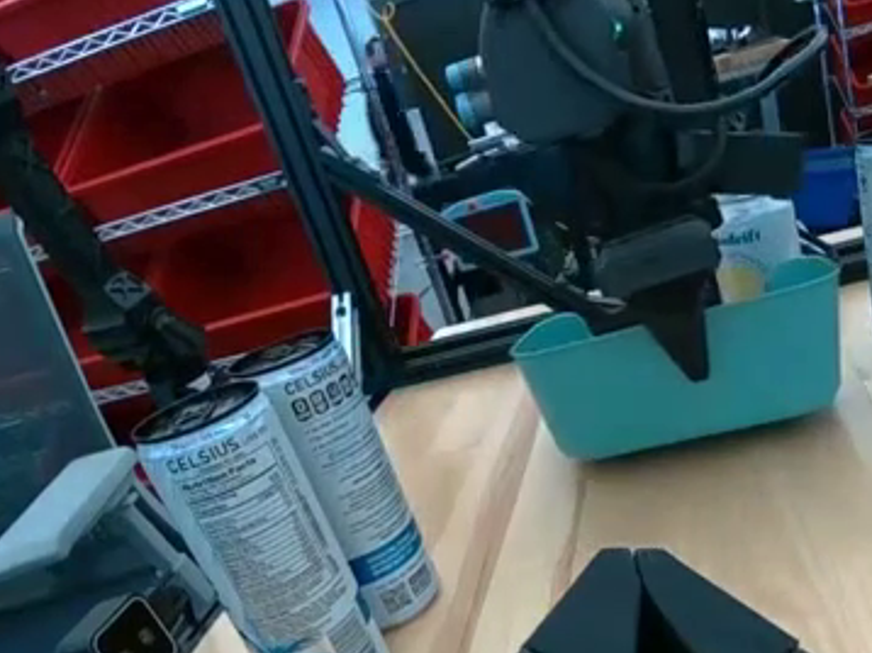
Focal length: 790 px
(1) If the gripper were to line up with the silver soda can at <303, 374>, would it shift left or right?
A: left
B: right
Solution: A
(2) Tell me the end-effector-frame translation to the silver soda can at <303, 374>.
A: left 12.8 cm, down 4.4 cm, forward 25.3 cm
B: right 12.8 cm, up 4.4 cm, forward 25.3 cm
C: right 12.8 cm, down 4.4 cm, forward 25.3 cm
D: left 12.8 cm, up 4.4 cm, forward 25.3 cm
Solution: A
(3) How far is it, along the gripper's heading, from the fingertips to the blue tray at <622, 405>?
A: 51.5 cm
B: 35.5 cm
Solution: B
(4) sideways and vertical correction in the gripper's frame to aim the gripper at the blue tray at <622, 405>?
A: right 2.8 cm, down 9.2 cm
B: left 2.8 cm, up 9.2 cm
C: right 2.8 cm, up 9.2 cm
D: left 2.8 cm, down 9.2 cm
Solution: A
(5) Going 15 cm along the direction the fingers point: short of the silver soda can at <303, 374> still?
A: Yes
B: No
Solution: A
